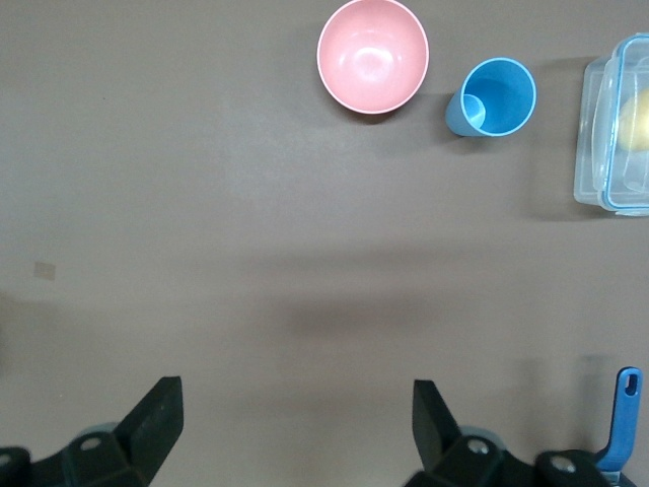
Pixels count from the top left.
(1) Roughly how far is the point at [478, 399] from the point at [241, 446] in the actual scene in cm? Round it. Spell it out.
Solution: Thirty-seven centimetres.
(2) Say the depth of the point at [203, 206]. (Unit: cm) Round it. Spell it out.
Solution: Fifty-five centimetres.
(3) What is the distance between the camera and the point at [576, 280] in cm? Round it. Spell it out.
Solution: Fifty-six centimetres.
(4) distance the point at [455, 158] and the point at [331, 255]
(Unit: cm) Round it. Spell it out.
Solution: Twenty-two centimetres.
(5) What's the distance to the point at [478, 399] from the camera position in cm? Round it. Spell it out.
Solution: Fifty-nine centimetres.
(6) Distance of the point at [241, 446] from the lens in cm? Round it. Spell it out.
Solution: Sixty centimetres.
